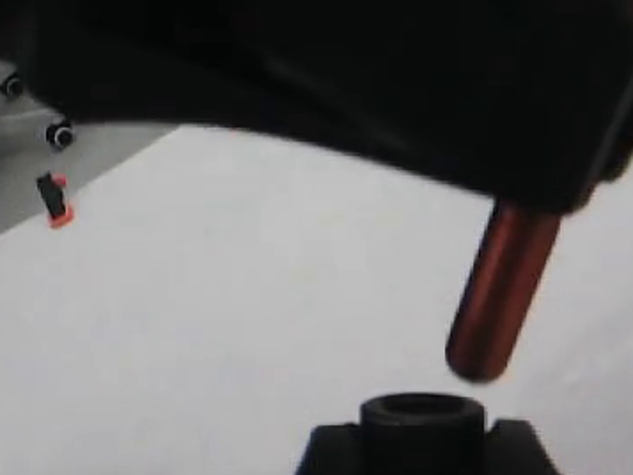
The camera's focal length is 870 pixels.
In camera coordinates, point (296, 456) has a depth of 44.8 cm.
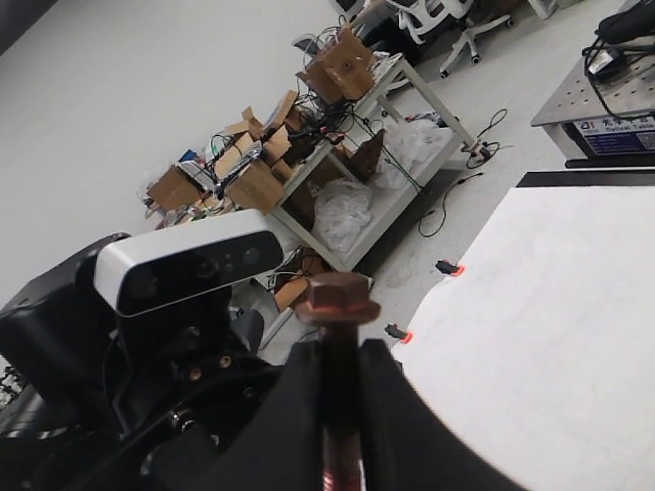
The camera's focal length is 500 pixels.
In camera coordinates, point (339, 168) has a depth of 295.0 cm.
